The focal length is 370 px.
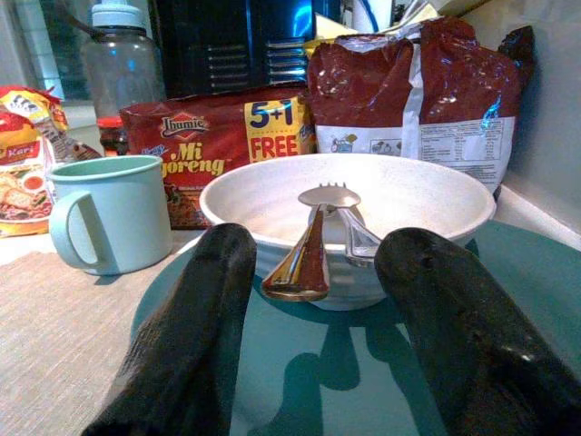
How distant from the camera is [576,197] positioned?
223 millimetres

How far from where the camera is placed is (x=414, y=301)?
0.081 m

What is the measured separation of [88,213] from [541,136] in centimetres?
32.6

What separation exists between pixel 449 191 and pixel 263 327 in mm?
142

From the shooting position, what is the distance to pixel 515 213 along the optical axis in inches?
11.03

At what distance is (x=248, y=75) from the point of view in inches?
19.95

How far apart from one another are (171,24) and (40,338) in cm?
43.4

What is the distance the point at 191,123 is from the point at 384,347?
0.249 metres

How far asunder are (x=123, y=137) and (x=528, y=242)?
1.263 feet

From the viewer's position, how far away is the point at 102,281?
268mm

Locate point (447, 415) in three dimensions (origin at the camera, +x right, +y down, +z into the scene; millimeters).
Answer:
(31, 39, 71)

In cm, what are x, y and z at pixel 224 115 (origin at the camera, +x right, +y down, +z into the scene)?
(-5.8, -8.6, 32.2)

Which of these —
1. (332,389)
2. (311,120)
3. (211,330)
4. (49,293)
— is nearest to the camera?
(211,330)

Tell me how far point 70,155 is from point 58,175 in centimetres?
11.8

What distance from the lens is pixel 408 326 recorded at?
0.282ft

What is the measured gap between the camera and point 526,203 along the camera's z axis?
27.4 cm

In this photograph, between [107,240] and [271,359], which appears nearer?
[271,359]

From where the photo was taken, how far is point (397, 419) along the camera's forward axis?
0.453 feet

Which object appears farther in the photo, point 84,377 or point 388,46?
point 388,46

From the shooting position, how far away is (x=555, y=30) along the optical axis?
251 mm

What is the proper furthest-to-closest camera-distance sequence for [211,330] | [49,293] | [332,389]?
[49,293]
[332,389]
[211,330]

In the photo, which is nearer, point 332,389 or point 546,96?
point 332,389

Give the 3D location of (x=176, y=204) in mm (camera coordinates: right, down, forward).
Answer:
(-109, -8, 351)
